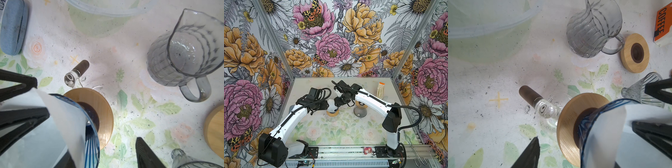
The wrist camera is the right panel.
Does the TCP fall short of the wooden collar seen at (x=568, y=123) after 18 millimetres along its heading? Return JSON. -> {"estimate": true}
